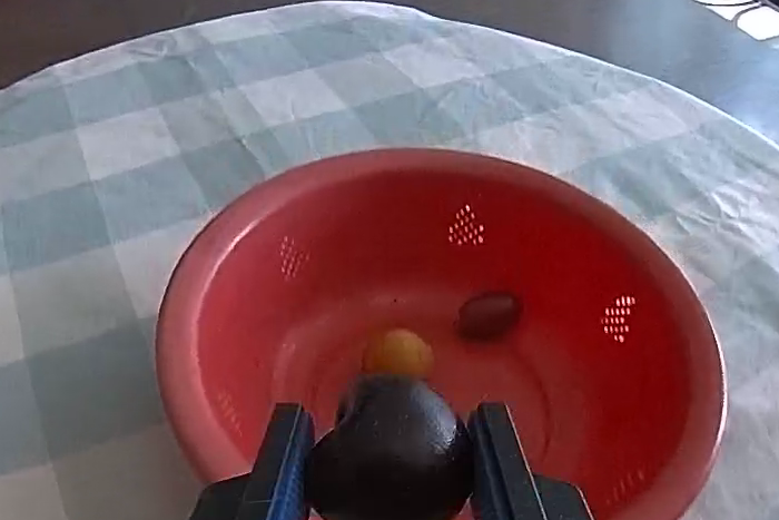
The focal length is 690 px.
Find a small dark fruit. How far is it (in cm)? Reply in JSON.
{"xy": [394, 463], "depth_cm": 10.7}
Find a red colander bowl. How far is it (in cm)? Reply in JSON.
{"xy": [351, 247], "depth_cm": 29.7}
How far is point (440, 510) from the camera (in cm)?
10.9
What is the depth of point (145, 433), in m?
0.26
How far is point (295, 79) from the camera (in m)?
0.46
